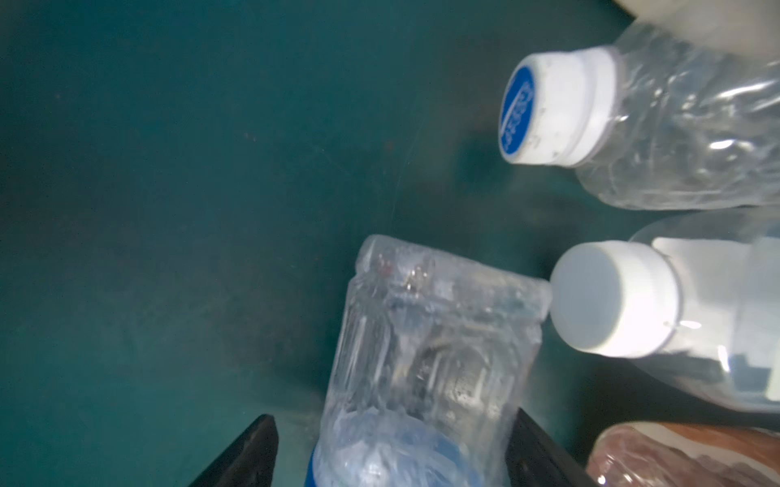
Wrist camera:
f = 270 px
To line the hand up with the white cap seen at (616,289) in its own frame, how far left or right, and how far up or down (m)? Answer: 0.078 m to the right; 0.041 m up.
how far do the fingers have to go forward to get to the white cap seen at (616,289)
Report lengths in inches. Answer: 0.6 in.
